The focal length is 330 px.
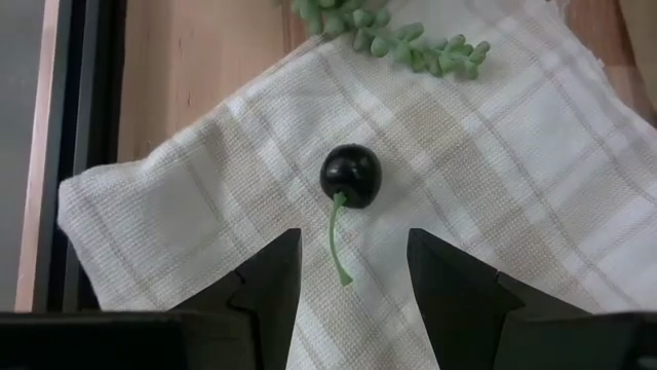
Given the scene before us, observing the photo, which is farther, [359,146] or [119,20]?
[119,20]

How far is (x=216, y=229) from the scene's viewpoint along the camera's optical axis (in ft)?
0.450

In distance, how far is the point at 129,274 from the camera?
12.6cm

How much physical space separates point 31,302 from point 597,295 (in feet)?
0.783

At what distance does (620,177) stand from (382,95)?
0.353ft

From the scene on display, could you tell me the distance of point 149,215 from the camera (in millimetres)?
129

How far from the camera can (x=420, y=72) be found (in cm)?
14.9

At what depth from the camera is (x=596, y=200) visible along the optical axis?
0.139m

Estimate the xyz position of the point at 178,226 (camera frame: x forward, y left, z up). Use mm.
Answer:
(132, 61, -15)

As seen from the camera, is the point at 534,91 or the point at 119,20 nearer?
the point at 534,91

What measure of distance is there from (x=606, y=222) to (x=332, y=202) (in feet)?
0.379

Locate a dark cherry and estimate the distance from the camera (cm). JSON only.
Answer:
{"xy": [350, 172], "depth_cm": 12.5}

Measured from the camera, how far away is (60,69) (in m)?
0.157

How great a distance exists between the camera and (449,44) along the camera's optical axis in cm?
14.5

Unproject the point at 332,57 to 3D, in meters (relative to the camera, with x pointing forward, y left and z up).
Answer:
(0.154, -0.001, 0.061)

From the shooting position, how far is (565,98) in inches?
5.72

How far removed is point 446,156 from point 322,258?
0.068 metres
